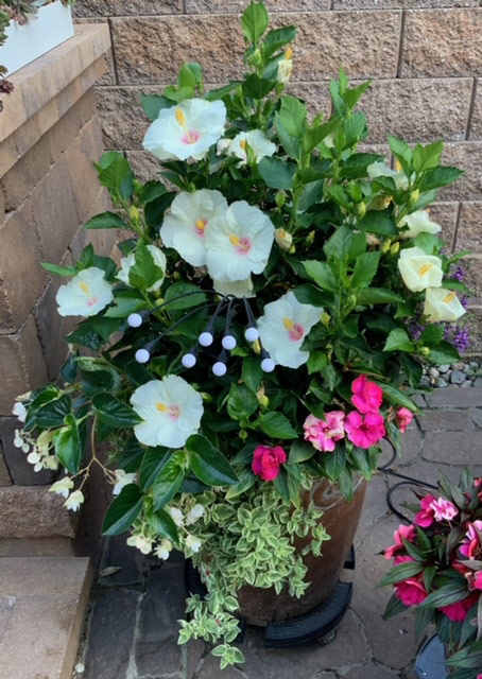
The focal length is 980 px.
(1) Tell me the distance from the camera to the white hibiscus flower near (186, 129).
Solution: 152 cm
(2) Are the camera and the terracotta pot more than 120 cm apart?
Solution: yes
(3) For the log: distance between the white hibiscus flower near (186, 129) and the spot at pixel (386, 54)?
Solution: 100 cm
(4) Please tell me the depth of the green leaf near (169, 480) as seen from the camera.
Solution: 149 cm
